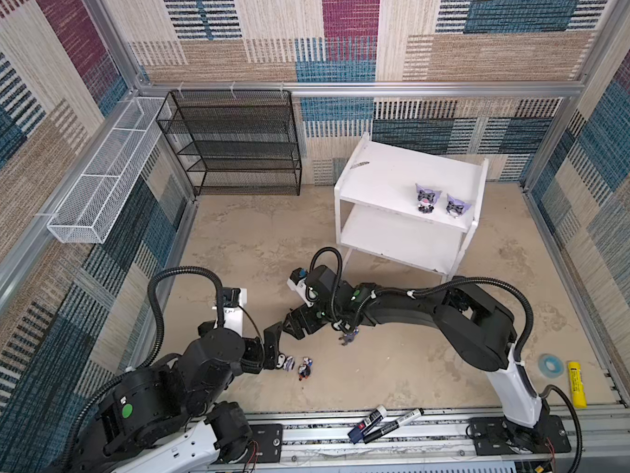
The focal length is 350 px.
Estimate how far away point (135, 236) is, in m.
0.949
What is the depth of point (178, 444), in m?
0.606
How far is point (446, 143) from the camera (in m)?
1.151
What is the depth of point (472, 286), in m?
0.561
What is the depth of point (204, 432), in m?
0.634
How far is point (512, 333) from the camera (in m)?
0.564
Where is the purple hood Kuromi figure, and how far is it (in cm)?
(454, 207), 68.0 cm
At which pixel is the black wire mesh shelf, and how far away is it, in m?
(230, 148), 1.140 m
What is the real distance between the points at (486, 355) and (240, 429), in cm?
46.7
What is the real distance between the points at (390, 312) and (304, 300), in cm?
25.8
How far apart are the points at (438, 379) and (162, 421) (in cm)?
61.2
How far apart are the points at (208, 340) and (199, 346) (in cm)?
1.5
